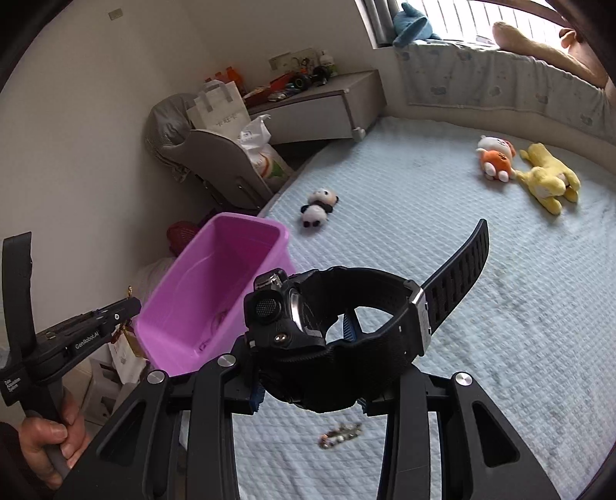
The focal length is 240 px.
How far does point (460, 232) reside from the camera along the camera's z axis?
0.494 meters

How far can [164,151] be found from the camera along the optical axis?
0.772 meters

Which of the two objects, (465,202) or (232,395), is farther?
(465,202)

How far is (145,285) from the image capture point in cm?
96.0

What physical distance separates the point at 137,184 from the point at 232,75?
909 millimetres

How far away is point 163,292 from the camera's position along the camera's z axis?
0.466 metres

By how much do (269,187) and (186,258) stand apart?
540 mm

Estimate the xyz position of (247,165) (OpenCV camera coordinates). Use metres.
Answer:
(-0.220, -0.346, 0.774)

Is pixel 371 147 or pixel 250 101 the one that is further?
pixel 250 101

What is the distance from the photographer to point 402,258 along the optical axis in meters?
0.516

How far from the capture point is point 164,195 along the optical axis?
45.98 inches

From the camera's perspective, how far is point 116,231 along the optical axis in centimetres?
97.3

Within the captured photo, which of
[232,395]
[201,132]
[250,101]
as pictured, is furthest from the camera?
[250,101]

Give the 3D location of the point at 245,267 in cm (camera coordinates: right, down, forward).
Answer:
(-17.7, 1.3, 64.6)

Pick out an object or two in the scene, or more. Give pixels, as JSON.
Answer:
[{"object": "chunky black watch", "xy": [331, 327]}]

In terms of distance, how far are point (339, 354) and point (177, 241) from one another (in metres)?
1.304

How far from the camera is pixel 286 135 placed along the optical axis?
0.932m

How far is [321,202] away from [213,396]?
0.650 metres
